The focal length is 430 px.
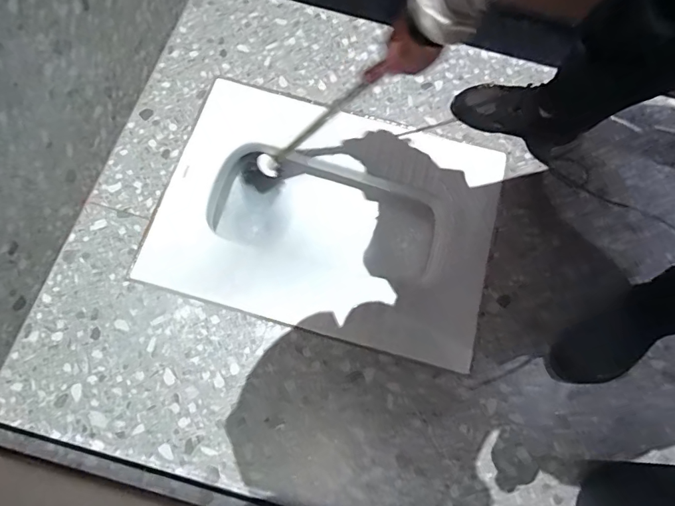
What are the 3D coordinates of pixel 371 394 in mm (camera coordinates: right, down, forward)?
(53, 224, 686)

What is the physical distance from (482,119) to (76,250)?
757 millimetres

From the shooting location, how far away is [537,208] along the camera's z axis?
0.80 meters

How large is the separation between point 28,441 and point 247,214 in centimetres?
53.2

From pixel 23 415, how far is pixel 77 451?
100mm

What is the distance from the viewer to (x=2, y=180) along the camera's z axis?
22.56 inches

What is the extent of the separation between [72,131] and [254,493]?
2.006ft

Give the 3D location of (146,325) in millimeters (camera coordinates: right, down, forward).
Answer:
(-307, 116, 698)

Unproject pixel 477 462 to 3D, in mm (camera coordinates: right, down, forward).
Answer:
(211, 316, 653)

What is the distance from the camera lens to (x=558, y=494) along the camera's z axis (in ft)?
2.10

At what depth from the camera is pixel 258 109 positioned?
0.84m

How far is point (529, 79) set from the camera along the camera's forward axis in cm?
88.2

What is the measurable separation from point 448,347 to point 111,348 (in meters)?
0.54

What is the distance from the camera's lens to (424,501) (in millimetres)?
631

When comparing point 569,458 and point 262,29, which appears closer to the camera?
point 569,458

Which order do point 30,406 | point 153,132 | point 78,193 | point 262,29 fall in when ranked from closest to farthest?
point 30,406, point 78,193, point 153,132, point 262,29

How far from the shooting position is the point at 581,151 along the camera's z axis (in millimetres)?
829

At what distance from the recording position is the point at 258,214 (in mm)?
940

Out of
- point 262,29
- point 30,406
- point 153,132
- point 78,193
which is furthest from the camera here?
point 262,29

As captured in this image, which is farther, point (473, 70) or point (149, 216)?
point (473, 70)

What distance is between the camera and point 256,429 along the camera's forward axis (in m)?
0.65

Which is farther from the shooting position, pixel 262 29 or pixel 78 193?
pixel 262 29

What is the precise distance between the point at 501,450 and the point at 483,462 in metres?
0.03
